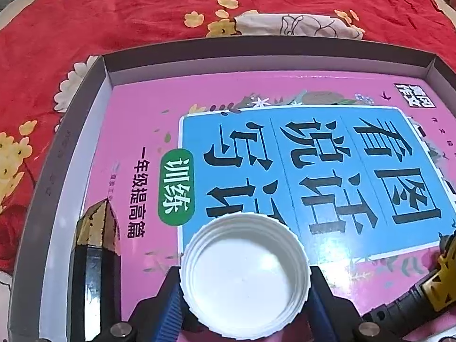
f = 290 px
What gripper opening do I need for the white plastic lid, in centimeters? 5.0
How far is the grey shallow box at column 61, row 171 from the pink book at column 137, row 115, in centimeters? 7.0
